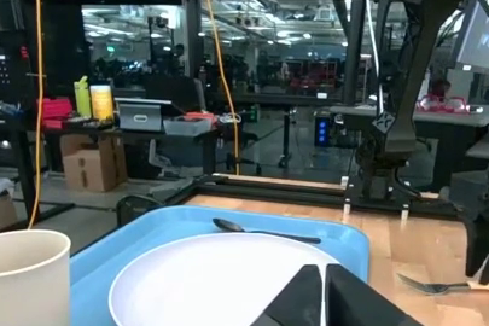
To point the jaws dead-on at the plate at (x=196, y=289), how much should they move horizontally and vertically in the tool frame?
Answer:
0.114 meters left / 0.184 meters down
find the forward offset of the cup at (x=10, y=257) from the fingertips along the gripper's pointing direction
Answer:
about 0.195 meters
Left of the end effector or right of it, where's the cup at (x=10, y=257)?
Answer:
left
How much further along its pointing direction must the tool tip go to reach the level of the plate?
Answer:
about 0.304 meters
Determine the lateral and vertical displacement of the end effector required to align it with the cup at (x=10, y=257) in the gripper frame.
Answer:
0.240 meters left / 0.090 meters down
